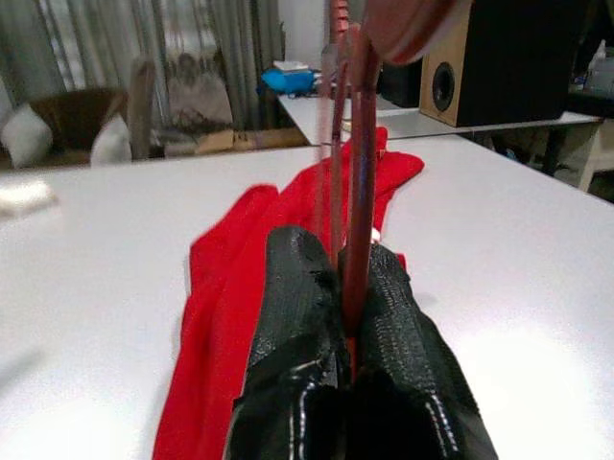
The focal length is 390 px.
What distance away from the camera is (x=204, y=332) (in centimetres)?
27.8

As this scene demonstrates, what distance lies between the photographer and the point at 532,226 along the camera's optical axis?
1.452 feet

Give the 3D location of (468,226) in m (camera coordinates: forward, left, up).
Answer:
(0.445, -0.186, 0.000)

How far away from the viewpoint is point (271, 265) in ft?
0.25

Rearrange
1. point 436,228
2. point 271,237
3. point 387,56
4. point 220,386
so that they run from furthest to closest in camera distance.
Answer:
1. point 436,228
2. point 220,386
3. point 271,237
4. point 387,56

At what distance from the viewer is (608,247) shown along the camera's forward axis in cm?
39.4

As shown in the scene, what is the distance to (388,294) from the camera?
69 mm

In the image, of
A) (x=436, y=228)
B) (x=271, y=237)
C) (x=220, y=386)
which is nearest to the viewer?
(x=271, y=237)

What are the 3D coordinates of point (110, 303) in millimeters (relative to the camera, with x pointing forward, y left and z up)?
(331, 169, -66)

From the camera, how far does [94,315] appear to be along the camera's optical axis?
31.8cm

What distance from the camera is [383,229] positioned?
1.451 ft

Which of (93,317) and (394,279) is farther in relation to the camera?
(93,317)

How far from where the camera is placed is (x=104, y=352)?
0.28 m

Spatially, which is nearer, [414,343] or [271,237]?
[414,343]

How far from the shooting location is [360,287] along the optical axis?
6.9 cm

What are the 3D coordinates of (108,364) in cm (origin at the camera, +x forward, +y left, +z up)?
(26.8, 13.8, -9.6)

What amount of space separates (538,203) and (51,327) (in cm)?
55.1

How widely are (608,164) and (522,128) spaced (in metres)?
0.29

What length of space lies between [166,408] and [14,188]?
0.46m

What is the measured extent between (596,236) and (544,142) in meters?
0.72

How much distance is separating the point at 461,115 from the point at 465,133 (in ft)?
0.15

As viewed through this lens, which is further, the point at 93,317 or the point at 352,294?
the point at 93,317

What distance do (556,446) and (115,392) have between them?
0.855 ft
